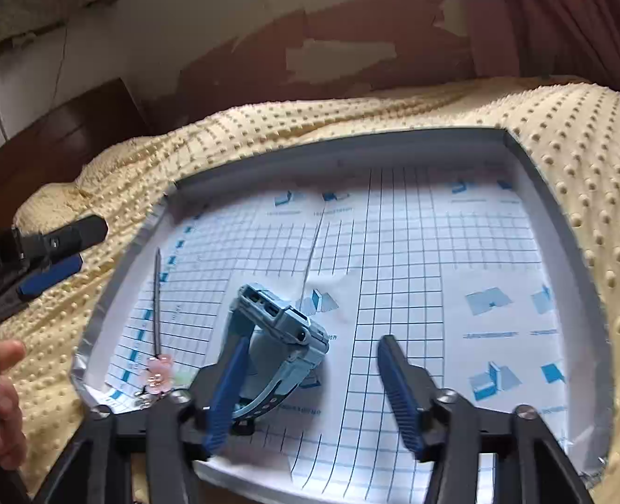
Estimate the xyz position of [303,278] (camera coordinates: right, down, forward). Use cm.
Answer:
(-0.5, 1.8, 19.1)

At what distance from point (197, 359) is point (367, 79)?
937mm

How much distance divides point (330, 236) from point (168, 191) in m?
0.206

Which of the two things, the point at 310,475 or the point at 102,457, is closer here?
the point at 102,457

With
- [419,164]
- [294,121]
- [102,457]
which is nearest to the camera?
[102,457]

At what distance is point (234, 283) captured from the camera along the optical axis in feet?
0.672

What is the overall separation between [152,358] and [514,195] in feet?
0.959

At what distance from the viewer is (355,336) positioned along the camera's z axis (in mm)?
153

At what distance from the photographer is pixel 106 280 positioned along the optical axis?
0.882 feet

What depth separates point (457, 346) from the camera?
0.129 metres

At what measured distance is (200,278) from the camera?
8.72 inches

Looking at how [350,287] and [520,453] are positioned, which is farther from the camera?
[350,287]

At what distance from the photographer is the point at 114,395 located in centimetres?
17.3

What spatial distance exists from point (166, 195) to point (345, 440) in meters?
0.299

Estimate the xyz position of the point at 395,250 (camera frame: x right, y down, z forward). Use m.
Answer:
(0.055, -0.001, 0.181)

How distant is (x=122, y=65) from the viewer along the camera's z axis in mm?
1016

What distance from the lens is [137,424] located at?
64 millimetres

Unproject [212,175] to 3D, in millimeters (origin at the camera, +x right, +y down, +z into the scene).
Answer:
(-104, -82, 287)

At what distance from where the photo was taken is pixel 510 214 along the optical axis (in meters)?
0.167

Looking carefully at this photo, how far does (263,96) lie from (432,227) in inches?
40.24

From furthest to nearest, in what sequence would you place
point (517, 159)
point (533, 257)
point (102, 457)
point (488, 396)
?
point (517, 159) → point (533, 257) → point (488, 396) → point (102, 457)

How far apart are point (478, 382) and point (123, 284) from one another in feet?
0.970

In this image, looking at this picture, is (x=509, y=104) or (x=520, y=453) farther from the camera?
(x=509, y=104)
